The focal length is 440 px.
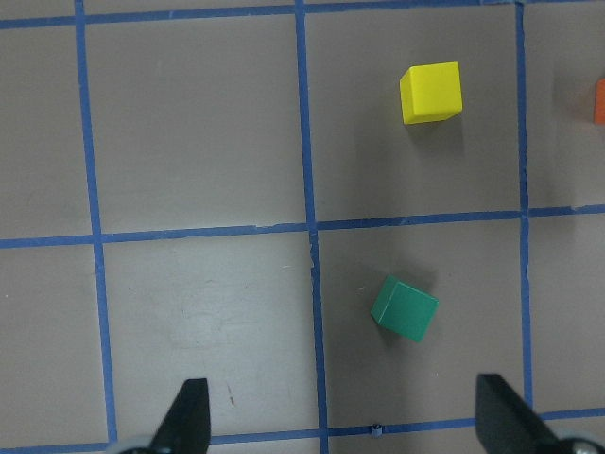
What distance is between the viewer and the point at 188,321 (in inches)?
19.42

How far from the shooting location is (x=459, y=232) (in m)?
0.496

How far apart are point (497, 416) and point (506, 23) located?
0.485 metres

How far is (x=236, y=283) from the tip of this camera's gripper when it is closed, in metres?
0.344

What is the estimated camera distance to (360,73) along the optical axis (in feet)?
1.587

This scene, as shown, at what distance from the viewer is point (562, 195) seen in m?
0.497

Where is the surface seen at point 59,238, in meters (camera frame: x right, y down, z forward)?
(-0.272, 0.011, 0.484)

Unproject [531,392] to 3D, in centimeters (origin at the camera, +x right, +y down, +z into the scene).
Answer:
(26.3, 19.1, 50.8)

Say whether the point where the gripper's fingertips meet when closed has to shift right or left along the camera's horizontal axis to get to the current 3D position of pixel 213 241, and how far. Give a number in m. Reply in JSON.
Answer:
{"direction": "left", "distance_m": 0.115}

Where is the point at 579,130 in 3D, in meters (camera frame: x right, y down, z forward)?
(0.310, -0.111, 0.493)

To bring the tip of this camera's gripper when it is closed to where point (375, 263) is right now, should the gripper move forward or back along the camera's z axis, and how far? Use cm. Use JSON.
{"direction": "forward", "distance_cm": 33.5}

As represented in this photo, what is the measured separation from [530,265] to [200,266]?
0.374 meters

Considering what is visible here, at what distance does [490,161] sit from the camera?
0.493 metres

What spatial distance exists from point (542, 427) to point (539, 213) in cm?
44.2

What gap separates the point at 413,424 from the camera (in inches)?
19.93

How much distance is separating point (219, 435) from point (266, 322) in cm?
14.2

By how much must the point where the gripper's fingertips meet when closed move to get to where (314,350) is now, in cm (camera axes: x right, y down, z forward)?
(-0.2, 8.1, 33.8)

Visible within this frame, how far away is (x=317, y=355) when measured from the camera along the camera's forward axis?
0.499m

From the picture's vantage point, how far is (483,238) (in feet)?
1.630

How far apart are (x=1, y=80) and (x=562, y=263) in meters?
0.657

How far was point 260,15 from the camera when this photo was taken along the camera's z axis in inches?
18.81

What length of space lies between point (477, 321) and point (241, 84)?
376mm
